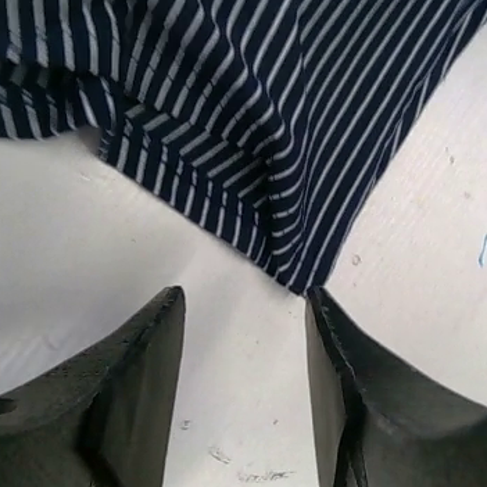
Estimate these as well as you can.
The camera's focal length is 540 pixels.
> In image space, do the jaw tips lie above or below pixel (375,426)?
above
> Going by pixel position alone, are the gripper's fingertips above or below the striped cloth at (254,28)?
below
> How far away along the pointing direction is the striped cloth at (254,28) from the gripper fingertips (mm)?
80
